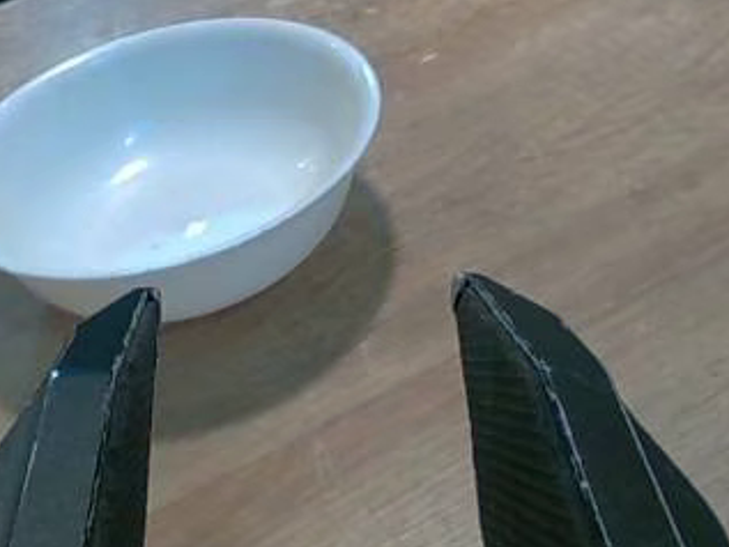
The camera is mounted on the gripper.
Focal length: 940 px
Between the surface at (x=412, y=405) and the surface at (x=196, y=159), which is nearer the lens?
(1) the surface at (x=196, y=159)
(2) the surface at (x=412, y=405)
(2) the surface at (x=412, y=405)
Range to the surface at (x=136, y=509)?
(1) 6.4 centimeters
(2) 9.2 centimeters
(2) 9.2 centimeters
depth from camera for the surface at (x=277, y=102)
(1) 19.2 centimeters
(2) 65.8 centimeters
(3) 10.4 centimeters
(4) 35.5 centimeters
(4) 35.5 centimeters
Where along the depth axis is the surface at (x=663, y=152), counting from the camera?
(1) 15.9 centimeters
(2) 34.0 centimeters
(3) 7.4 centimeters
(2) 34.0 centimeters
